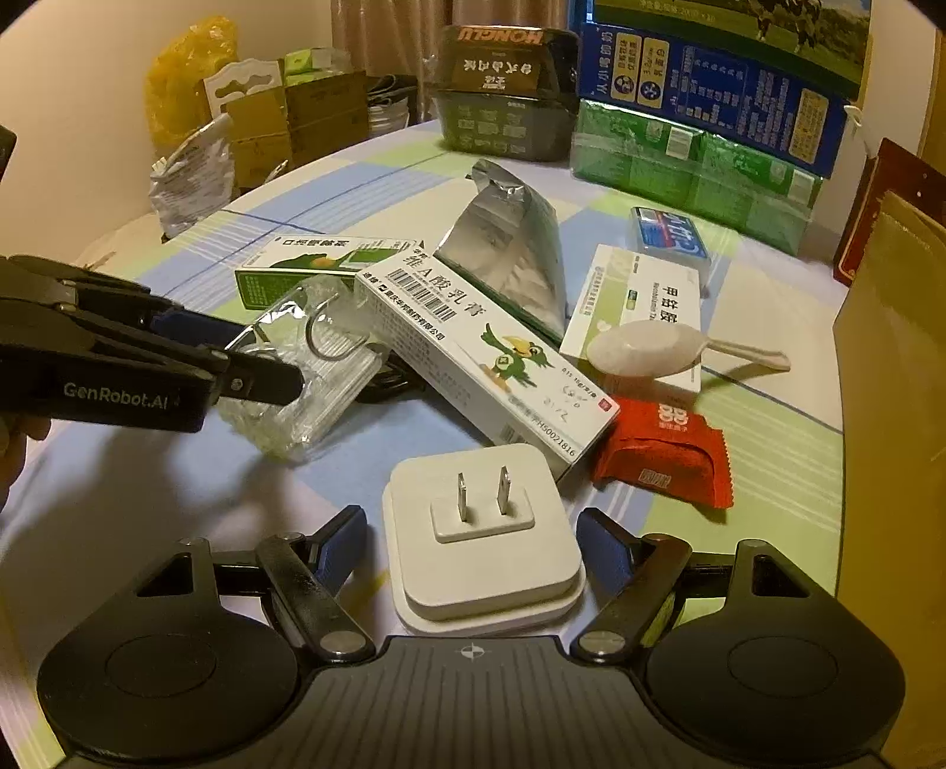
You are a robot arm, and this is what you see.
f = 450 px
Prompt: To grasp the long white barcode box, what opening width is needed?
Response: 1.8 in

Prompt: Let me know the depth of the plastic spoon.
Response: 7.7 in

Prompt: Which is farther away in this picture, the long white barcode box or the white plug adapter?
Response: the long white barcode box

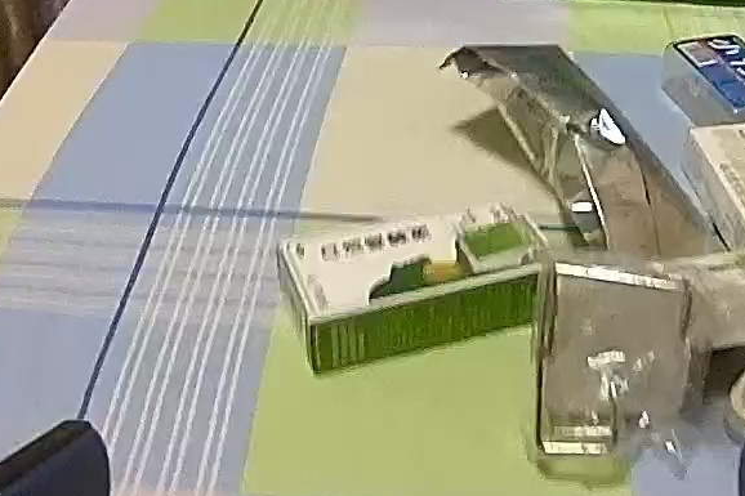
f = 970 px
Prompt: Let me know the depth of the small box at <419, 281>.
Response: 15.8 in

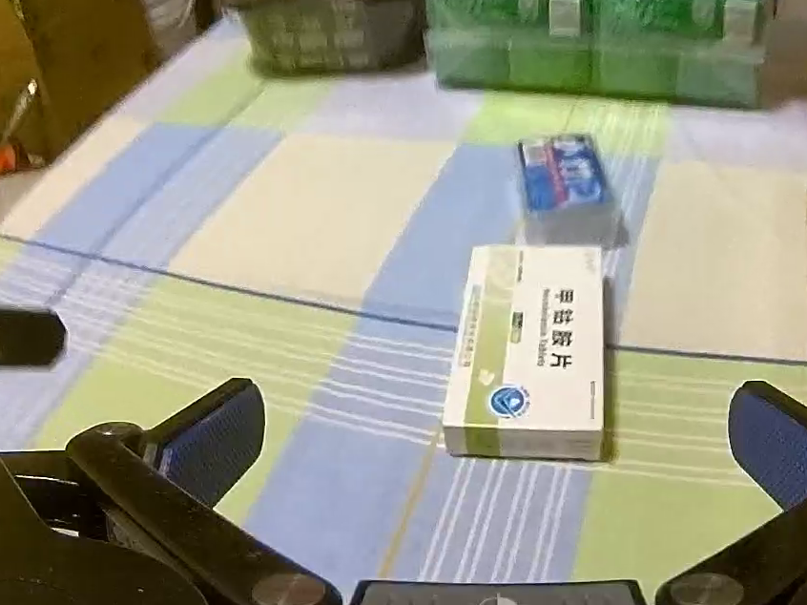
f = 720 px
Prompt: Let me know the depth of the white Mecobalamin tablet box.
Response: 12.8 in

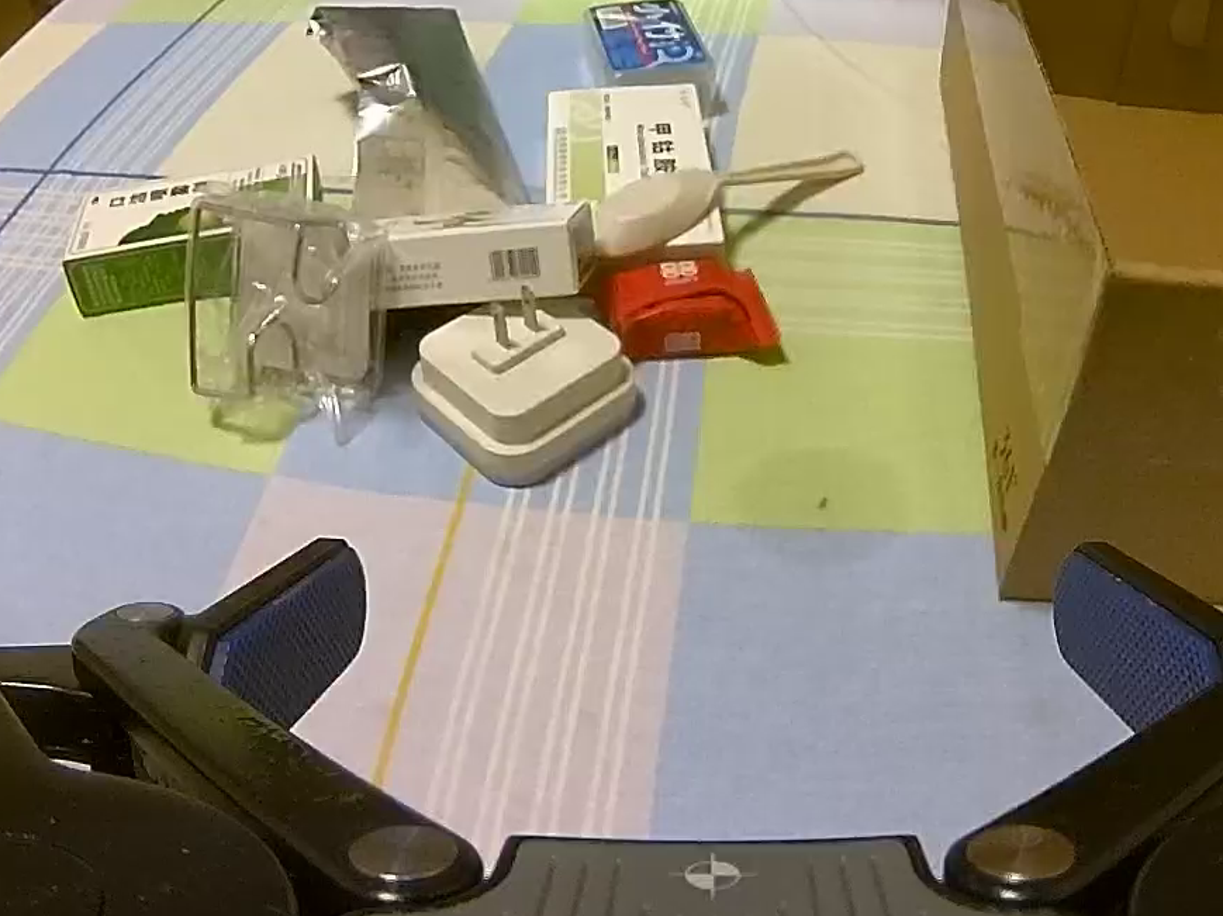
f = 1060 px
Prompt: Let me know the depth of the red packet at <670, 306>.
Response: 15.3 in

